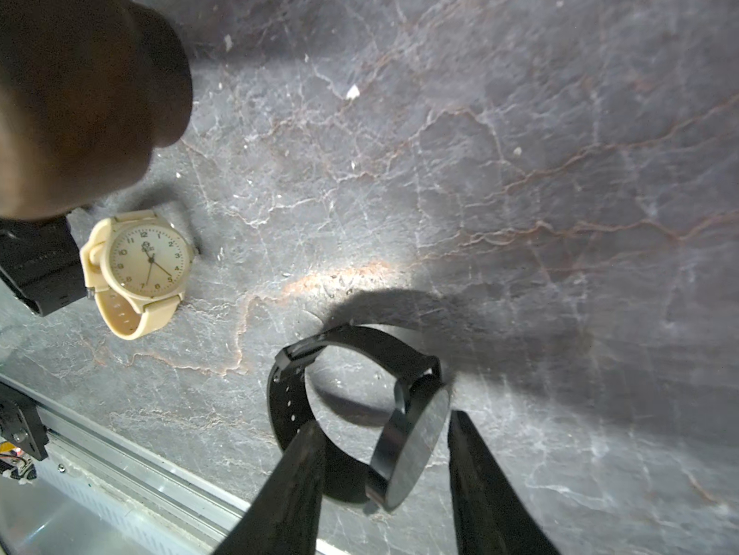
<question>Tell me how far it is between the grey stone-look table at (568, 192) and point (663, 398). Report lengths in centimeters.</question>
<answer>~6.5 centimeters</answer>
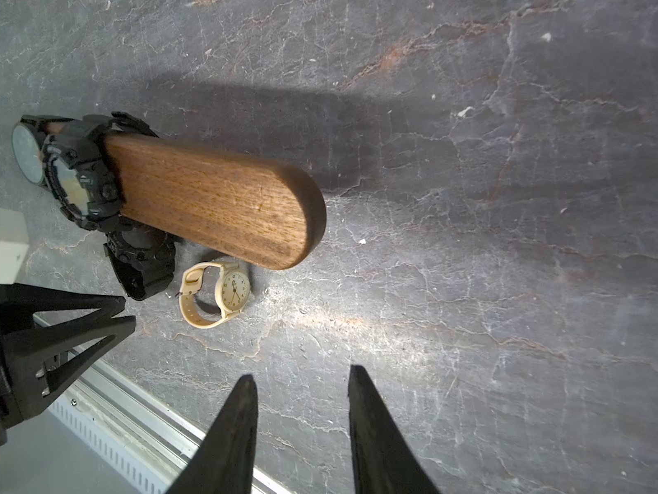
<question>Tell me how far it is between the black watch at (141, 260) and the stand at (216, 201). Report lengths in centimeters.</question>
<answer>~13.6 centimeters</answer>
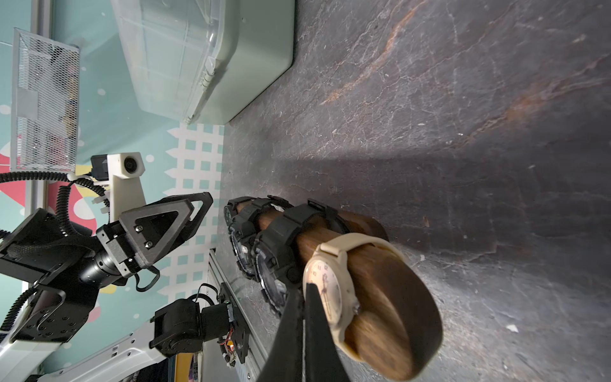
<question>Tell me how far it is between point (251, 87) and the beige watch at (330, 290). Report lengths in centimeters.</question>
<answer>~36.8 centimeters</answer>
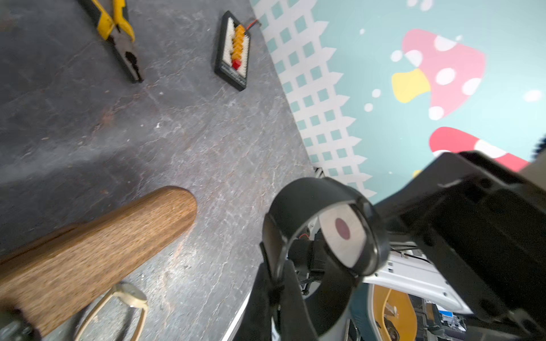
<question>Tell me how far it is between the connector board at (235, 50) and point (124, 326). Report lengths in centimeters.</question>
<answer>~43.3 centimeters</answer>
